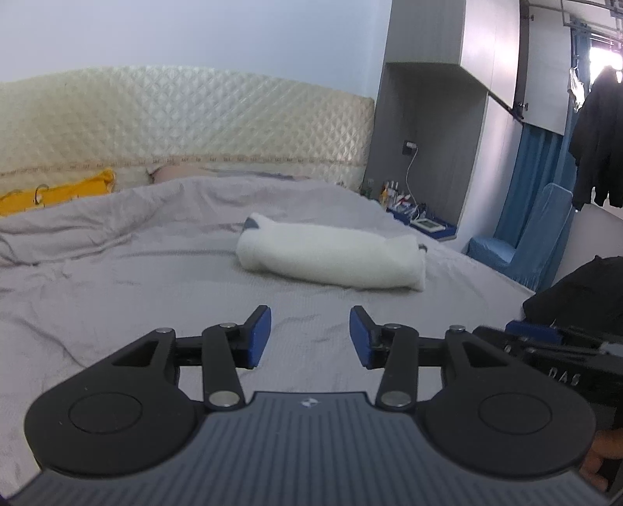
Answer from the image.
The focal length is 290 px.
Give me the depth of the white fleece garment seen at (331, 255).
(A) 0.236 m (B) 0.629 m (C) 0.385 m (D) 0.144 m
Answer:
(B)
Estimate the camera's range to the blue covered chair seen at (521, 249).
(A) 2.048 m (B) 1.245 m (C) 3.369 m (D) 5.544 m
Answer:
(B)
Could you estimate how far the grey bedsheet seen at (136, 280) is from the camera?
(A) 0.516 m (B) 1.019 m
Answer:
(A)
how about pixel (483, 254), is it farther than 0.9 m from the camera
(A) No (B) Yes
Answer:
(B)
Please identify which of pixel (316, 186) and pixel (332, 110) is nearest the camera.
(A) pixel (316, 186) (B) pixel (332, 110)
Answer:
(A)
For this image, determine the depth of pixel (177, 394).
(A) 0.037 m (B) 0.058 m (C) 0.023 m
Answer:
(B)
